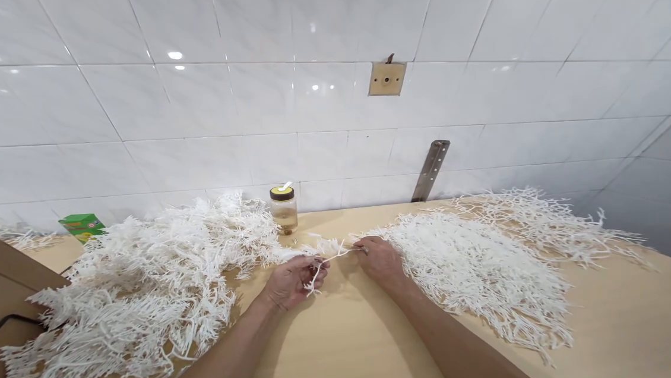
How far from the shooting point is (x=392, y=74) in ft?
1.67

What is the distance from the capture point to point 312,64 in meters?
0.43

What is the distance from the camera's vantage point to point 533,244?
24.60 inches

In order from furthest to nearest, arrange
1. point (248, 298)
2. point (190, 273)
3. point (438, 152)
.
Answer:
1. point (438, 152)
2. point (248, 298)
3. point (190, 273)

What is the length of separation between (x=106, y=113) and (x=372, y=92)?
0.65 meters

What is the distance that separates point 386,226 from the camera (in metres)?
0.61

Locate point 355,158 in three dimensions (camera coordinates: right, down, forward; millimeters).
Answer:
(56, -128, 627)

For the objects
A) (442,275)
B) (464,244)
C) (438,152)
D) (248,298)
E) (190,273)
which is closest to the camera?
(190,273)

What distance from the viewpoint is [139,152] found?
40.0cm

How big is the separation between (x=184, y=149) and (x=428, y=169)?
2.554ft

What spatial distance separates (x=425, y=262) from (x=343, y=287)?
0.20 m

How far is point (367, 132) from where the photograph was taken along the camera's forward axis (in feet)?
1.92

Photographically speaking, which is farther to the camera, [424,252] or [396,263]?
[424,252]

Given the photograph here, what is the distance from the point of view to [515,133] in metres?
0.79

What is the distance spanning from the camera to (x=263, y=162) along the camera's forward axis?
0.53 m

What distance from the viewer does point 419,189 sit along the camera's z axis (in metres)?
0.79

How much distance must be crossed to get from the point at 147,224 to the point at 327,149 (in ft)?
2.09

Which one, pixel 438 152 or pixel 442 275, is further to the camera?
pixel 438 152

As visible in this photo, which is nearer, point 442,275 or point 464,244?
point 442,275

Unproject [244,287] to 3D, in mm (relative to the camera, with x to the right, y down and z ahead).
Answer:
(-196, 281, 370)

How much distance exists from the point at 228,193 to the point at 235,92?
1.167ft

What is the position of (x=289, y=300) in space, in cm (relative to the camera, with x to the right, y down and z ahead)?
(-8.2, 26.2, 32.2)

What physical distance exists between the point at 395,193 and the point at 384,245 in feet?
1.30
